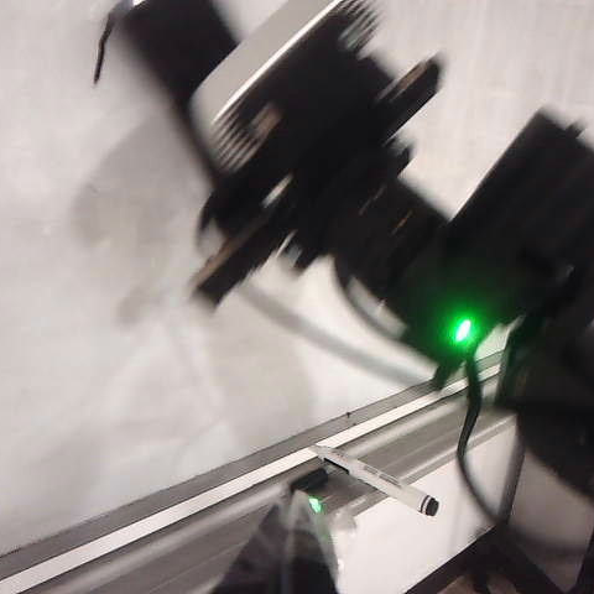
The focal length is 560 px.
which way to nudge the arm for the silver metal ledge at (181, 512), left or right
left
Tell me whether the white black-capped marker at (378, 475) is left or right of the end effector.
right
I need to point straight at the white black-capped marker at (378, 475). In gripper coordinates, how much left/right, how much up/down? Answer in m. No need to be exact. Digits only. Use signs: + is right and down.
[0.04, 0.28]
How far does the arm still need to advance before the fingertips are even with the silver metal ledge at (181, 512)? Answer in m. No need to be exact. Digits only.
0.23
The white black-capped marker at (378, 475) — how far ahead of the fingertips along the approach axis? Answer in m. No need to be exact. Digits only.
0.28
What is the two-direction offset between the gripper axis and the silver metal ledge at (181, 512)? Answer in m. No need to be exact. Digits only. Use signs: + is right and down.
[-0.11, 0.27]
